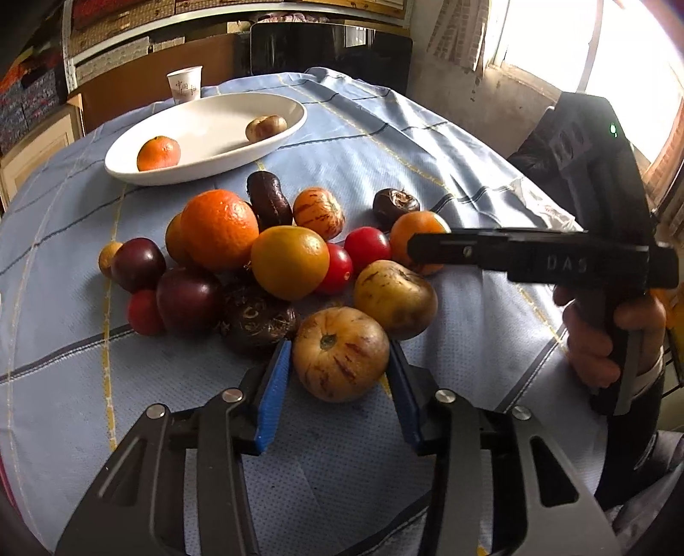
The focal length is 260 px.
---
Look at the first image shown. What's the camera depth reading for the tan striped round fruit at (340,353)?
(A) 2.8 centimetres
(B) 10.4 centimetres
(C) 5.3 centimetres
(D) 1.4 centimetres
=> (B)
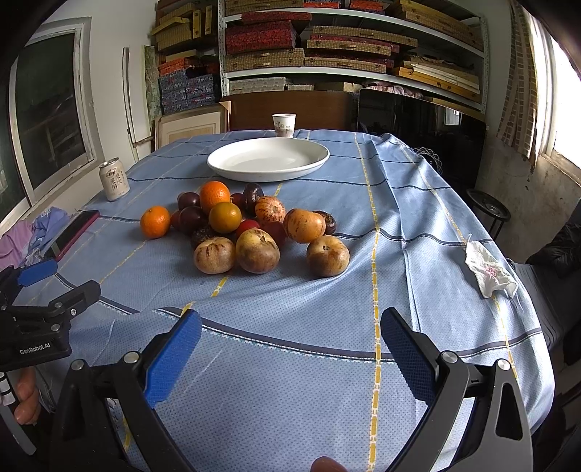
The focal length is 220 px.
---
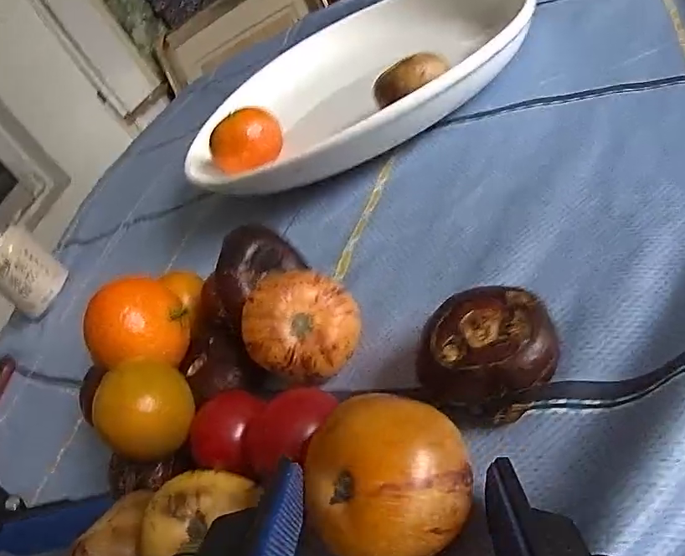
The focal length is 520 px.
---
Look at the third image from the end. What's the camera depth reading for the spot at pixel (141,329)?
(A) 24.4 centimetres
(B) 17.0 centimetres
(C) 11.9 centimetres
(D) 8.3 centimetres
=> (C)
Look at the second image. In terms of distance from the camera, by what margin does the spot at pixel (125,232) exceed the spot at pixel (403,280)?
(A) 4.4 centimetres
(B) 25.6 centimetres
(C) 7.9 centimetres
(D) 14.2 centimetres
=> (C)
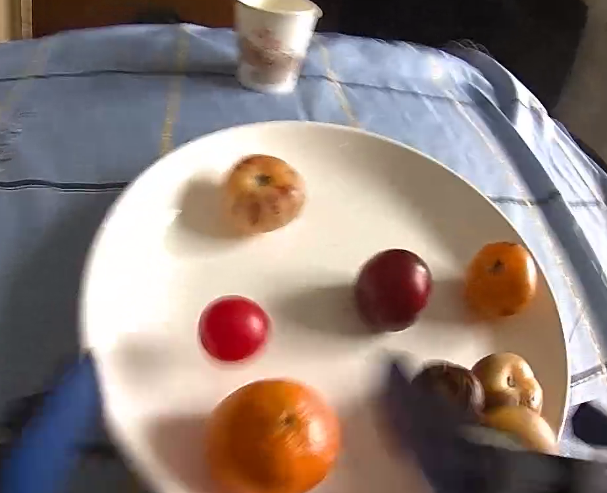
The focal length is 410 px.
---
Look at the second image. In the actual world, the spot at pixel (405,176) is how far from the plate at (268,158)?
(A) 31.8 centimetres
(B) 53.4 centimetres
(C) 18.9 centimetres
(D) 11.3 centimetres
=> (A)
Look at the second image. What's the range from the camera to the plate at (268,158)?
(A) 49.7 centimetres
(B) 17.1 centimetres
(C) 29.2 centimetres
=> (A)
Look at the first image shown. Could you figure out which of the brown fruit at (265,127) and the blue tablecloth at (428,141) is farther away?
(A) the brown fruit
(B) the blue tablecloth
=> (B)
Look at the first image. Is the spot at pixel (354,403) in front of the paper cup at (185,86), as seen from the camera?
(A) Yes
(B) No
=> (A)
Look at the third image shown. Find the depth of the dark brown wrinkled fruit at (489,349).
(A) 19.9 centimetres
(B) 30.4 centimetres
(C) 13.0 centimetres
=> (C)
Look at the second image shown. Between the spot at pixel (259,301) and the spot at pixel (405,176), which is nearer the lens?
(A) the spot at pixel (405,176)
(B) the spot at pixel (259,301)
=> (B)
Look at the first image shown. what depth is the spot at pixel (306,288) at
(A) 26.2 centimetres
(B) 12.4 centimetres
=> (B)
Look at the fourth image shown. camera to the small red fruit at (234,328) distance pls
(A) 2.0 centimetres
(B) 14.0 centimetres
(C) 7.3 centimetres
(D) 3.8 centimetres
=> (B)
